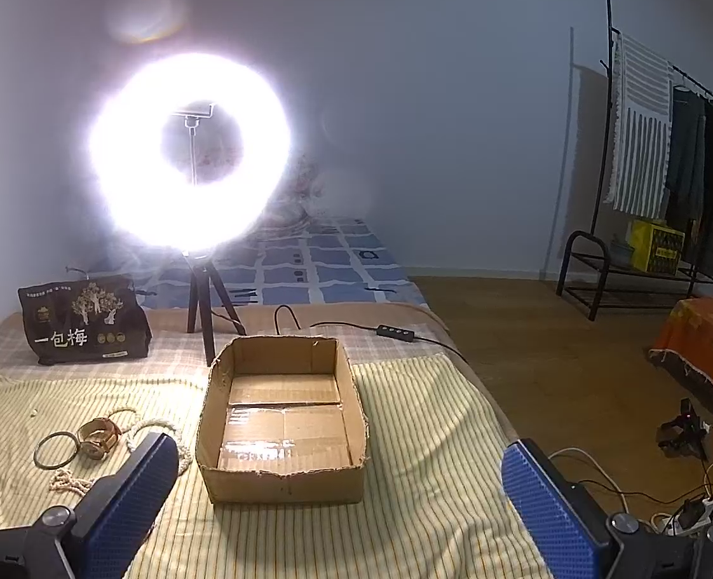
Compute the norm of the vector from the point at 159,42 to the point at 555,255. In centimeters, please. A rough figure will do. They're about 241 centimeters apart.
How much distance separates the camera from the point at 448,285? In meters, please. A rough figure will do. That's 1.99 meters.
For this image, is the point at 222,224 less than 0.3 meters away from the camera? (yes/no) no
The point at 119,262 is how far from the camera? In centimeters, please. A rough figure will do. Roughly 110 centimeters.
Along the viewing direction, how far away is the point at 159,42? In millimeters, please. Its depth is about 1374 millimeters.
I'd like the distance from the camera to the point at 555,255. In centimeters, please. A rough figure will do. Estimated at 214 centimeters.
